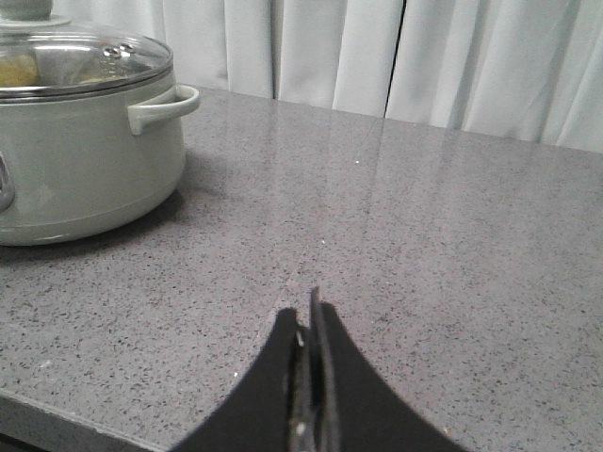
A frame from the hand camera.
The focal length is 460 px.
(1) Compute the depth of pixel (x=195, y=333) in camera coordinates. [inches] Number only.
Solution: 12.9
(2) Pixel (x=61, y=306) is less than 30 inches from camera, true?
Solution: Yep
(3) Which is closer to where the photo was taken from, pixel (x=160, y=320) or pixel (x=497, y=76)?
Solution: pixel (x=160, y=320)
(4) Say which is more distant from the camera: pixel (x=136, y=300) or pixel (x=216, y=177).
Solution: pixel (x=216, y=177)
